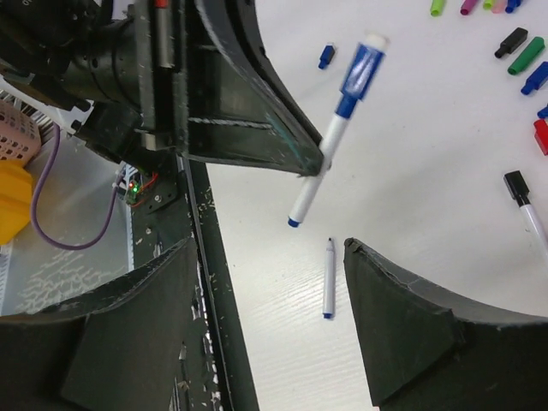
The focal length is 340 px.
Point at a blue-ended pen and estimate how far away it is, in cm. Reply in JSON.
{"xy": [370, 53], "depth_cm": 15.4}
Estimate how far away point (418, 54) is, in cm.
41.3
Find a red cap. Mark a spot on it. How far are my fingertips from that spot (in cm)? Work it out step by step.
Where the fingertips would meet: pixel (269, 244), depth ≈ 14.9 cm
Red cap: pixel (541, 124), depth ≈ 31.1 cm
Ahead = object depth - fingertip depth = 31.1 - 14.9 = 16.2 cm
Right of the fingertips ≈ 25.3 cm
Down from the fingertips ≈ -9.4 cm
Total distance = √(ahead² + right² + down²) = √(16.2² + 25.3² + (-9.4)²) = 31.5 cm
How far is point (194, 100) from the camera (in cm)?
18.6
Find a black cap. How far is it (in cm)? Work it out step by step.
Pixel: (518, 188)
Opposite edges: (510, 173), (526, 204)
Apparent size = √((526 - 510)² + (204 - 173)²) = 35 px
Real size ≈ 3.1 cm
Depth = focal length × real size / apparent size = 340 × 3.1 / 35 = 30.1 cm
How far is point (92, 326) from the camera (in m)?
0.062
